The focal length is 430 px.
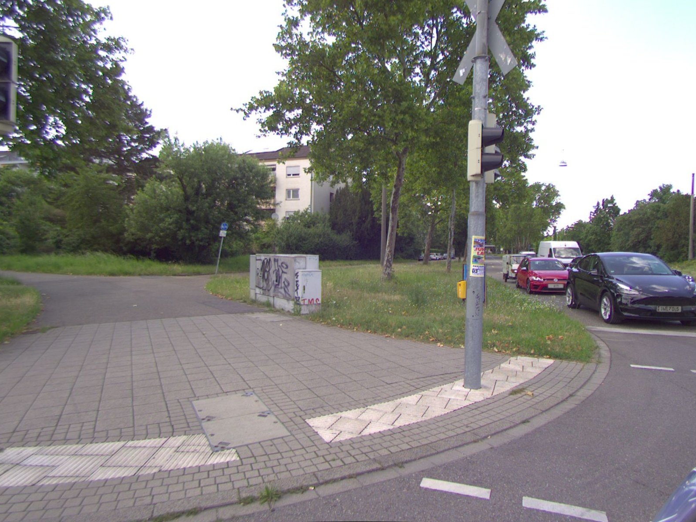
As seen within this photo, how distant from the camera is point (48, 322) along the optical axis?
9626 millimetres

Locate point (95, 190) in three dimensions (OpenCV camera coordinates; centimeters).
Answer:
(-1822, -492, 3174)

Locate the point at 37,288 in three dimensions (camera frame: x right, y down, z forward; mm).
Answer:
(-11258, 939, 16010)

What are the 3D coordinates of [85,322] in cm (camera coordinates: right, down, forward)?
(-571, 129, 960)

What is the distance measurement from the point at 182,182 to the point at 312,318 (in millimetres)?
21748

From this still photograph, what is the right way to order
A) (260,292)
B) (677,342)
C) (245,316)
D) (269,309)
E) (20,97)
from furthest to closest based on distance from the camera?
(260,292) → (269,309) → (245,316) → (677,342) → (20,97)

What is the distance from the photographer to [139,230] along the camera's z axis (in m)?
29.0

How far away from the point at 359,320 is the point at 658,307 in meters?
6.33

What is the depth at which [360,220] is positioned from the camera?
51.8 metres

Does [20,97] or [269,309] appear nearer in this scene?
[20,97]

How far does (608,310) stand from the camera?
996cm

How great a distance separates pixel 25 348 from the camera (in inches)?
282

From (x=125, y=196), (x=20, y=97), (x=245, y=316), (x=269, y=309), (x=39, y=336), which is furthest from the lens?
(x=125, y=196)

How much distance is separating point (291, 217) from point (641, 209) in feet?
166

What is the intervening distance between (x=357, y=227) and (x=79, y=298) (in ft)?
129

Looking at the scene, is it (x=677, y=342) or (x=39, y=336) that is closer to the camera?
(x=677, y=342)

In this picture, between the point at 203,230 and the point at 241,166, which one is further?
the point at 241,166

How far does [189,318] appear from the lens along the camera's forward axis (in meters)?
9.87

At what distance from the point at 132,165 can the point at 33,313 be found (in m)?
33.4

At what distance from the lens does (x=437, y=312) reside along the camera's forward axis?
378 inches

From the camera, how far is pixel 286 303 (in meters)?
11.3

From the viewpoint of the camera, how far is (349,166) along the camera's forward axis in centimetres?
1306

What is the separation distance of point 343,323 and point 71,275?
18.2 m
